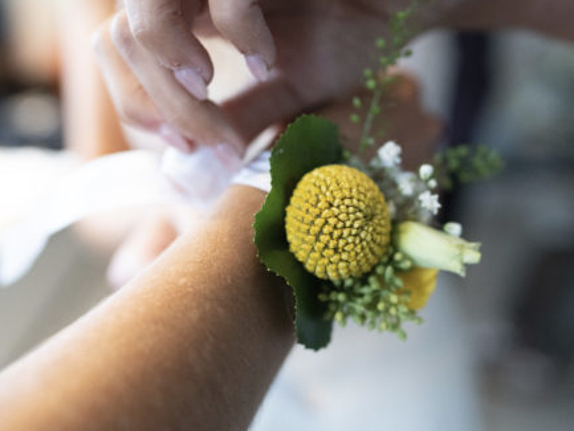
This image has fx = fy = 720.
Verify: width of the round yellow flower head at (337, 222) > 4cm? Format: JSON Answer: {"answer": false}
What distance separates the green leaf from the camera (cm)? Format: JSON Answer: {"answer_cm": 18.2}
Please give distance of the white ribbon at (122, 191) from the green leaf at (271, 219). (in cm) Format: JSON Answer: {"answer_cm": 7.4}
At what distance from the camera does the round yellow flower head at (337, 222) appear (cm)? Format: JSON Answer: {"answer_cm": 17.6}
